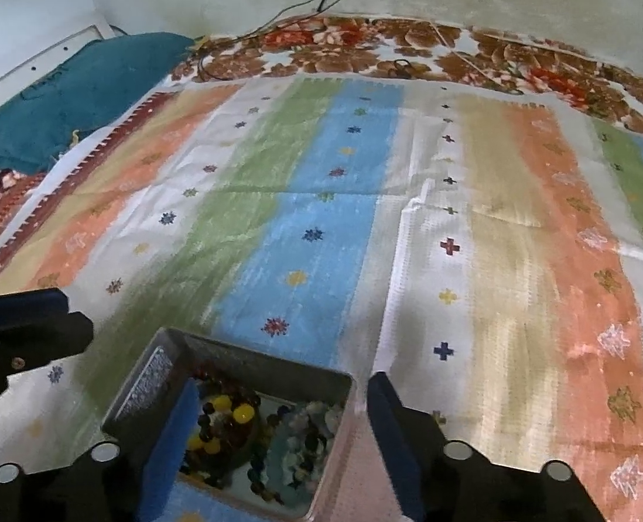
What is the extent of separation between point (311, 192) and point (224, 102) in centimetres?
37.8

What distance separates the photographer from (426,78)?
667mm

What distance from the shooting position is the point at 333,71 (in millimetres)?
721

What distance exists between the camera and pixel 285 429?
0.238 metres

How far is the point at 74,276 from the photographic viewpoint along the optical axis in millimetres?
365

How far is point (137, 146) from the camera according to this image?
0.591 m

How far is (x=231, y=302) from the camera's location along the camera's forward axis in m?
0.324

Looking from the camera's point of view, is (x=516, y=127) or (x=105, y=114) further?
(x=105, y=114)

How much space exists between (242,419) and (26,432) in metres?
0.226

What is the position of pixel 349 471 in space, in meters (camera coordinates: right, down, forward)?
(0.022, 0.141, 0.212)

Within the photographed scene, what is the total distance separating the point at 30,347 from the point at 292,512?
0.188 m

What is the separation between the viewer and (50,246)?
16.34 inches

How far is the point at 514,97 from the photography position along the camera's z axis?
1.987 feet

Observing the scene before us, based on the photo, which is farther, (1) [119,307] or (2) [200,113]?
(2) [200,113]

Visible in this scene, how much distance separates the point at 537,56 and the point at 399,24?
0.364m

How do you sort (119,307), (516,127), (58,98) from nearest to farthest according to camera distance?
(119,307)
(516,127)
(58,98)

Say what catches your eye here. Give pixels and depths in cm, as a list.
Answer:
- teal pillow (72, 89): 64.4 cm
- metal jewelry tray (149, 382): 22.1 cm

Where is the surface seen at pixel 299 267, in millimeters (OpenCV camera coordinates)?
(-21, 6, 349)
